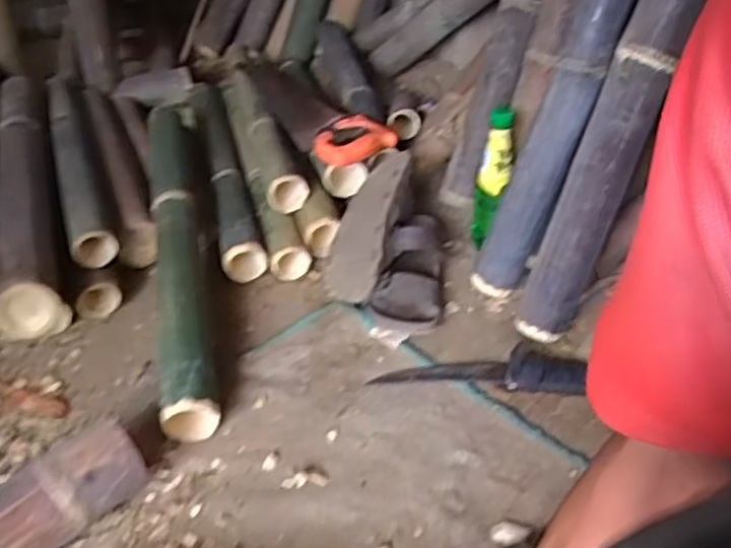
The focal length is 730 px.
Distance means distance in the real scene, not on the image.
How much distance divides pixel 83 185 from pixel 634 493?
91.9 centimetres

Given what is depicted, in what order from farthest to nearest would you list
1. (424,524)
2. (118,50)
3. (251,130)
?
(118,50)
(251,130)
(424,524)

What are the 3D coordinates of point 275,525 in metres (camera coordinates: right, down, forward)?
(-0.089, 0.249, 0.721)

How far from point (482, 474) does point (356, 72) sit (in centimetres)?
82.6

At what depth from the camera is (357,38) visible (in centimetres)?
156.2

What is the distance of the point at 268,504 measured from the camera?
739 mm

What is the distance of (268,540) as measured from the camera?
0.709m

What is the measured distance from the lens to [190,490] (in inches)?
29.87

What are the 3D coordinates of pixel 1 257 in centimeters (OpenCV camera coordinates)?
(-45.2, -2.1, 90.4)

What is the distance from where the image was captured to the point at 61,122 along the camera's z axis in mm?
1256

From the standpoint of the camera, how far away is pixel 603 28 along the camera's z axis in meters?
0.836

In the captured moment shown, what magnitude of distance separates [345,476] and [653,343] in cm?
51.4

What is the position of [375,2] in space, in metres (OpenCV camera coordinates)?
(0.021, -0.593, 1.591)

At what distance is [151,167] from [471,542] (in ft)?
2.650

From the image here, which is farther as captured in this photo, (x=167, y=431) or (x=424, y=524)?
(x=167, y=431)

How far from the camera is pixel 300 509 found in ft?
2.411

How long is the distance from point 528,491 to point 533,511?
0.023 m

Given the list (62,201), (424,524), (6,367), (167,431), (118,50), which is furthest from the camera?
(118,50)

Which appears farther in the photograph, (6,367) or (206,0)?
(206,0)

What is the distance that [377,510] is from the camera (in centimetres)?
73.5

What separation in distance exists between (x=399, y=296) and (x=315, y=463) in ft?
0.849

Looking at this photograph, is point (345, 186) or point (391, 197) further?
point (345, 186)

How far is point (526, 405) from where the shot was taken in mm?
837
